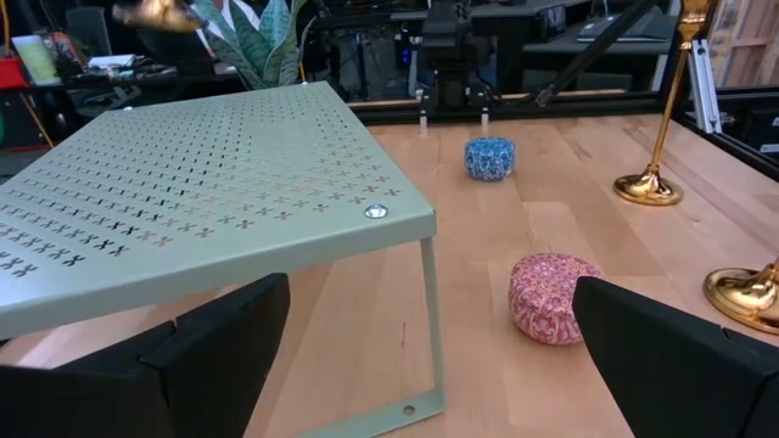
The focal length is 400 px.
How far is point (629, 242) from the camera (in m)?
0.370
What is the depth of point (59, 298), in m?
0.134
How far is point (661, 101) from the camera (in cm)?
70.2
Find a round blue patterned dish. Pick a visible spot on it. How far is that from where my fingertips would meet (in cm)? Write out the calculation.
Where the fingertips would meet: pixel (429, 292), depth ≈ 11.0 cm
Round blue patterned dish: pixel (488, 150), depth ≈ 48.8 cm
Forward = object depth - fingertip depth = 48.8 - 11.0 = 37.8 cm
Right of the fingertips ≈ 10.8 cm
Down from the fingertips ≈ -10.9 cm
Straight-line distance = √(forward² + right² + down²) = √(37.8² + 10.8² + (-10.9)²) = 40.8 cm
